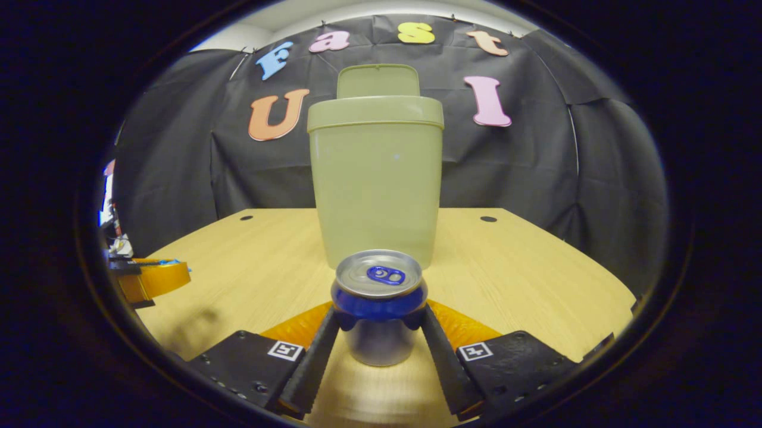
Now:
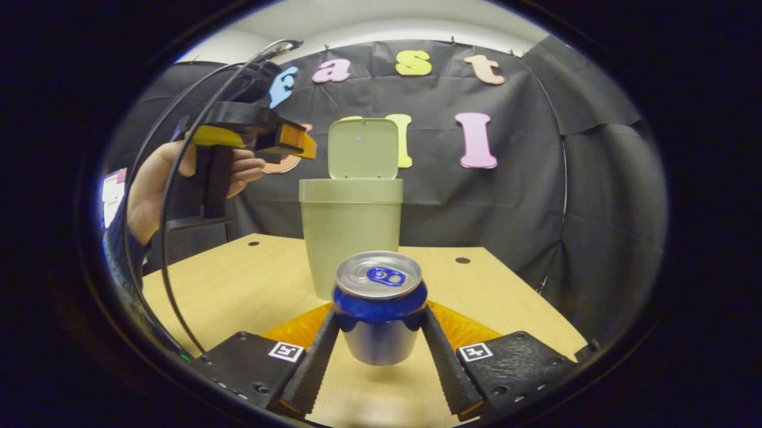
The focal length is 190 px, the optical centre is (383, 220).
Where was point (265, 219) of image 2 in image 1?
[258, 190]
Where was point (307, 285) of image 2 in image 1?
[316, 251]
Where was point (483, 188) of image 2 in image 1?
[498, 147]
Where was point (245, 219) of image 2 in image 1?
[236, 192]
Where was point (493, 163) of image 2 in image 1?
[507, 122]
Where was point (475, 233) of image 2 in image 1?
[495, 192]
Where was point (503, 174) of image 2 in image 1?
[517, 134]
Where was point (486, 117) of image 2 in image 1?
[495, 81]
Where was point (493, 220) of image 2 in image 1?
[510, 180]
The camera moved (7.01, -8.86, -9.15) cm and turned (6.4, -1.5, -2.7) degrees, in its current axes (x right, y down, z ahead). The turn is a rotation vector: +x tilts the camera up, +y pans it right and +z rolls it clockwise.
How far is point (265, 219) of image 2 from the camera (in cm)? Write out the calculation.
In image 1: (258, 190)
Lens distortion: too large to triangulate
Depth by eye ≈ 87.0 cm
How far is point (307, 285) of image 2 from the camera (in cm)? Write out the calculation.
In image 1: (316, 251)
Lens distortion: too large to triangulate
Depth by eye ≈ 46.0 cm
